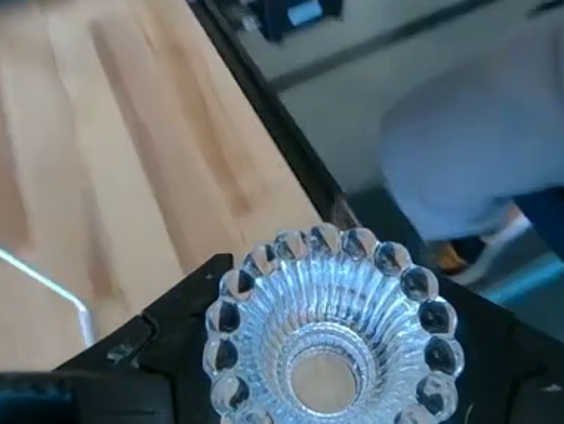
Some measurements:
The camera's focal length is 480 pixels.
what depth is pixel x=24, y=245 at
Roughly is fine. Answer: 332 mm
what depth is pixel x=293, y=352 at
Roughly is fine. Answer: 80 mm
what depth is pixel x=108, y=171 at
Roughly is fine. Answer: 358 mm
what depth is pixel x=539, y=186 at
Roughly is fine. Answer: 682 mm
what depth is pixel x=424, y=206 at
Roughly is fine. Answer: 805 mm
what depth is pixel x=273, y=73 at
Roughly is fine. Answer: 1660 mm
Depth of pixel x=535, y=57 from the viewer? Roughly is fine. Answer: 628 mm
